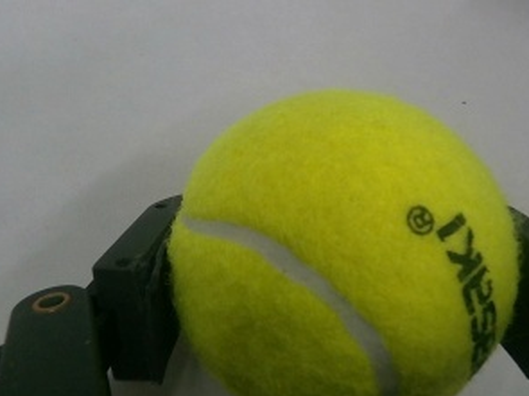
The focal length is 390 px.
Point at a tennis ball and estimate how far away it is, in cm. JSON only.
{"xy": [345, 244], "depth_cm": 4.5}
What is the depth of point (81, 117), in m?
0.114
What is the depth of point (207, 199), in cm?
5.3
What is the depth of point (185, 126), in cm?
12.2
